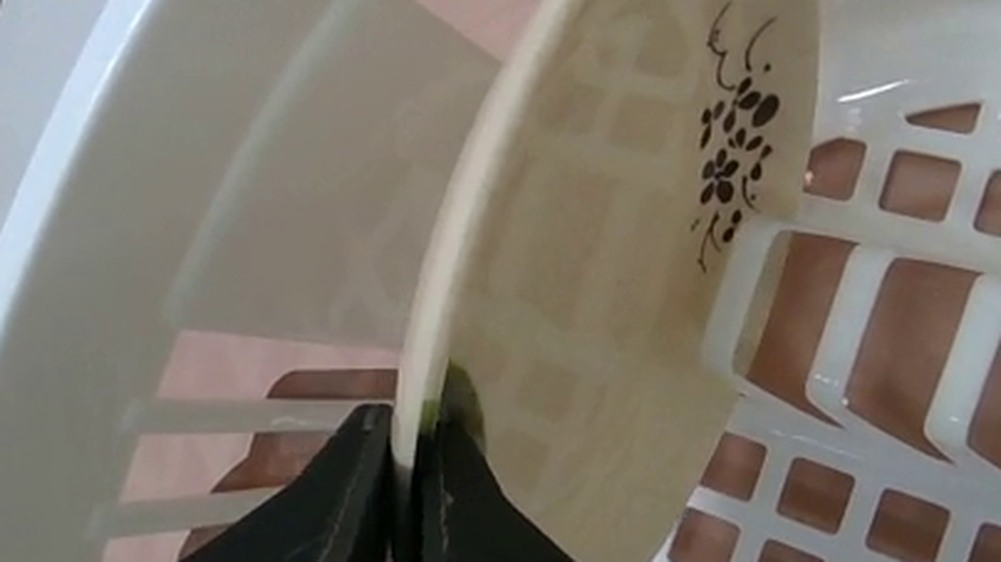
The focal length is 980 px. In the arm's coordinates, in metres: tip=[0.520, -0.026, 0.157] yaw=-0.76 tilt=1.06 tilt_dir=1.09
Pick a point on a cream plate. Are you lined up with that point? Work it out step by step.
Cream plate: at (635, 219)
Going straight down, the gripper lands at: (634, 434)
Gap right in the image: about 0.023 m
Gap up in the image: about 0.041 m
Image right, in the arm's axes = (cos(yaw), sin(yaw)) = (cos(-0.76), sin(-0.76)) = (0.725, -0.689)
Image up, in the arm's axes = (-sin(yaw), cos(yaw)) = (0.689, 0.725)
Move = gap right * image right + gap up * image up = 0.023 * (0.725, -0.689) + 0.041 * (0.689, 0.725) = (0.045, 0.014) m
Target = tip + move = (0.520, -0.026) + (0.045, 0.014) = (0.565, -0.012) m
Length of the move = sqrt(0.045^2 + 0.014^2) = 0.047 m
Lined up (within 0.02 m)? 0.047 >= 0.02, so no
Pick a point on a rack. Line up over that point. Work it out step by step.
Rack: at (115, 107)
Going straight down, the gripper lands at: (634, 434)
Gap right in the image: about -0.038 m
Gap up in the image: about 0.049 m
Image right, in the arm's axes = (cos(yaw), sin(yaw)) = (cos(-0.76), sin(-0.76)) = (0.725, -0.689)
Image up, in the arm's axes = (-sin(yaw), cos(yaw)) = (0.689, 0.725)
Move = gap right * image right + gap up * image up = -0.038 * (0.725, -0.689) + 0.049 * (0.689, 0.725) = (0.006, 0.062) m
Target = tip + move = (0.520, -0.026) + (0.006, 0.062) = (0.526, 0.036) m
Length of the move = sqrt(0.006^2 + 0.062^2) = 0.062 m
Lined up already (within 0.02 m)? 0.062 >= 0.02, so no
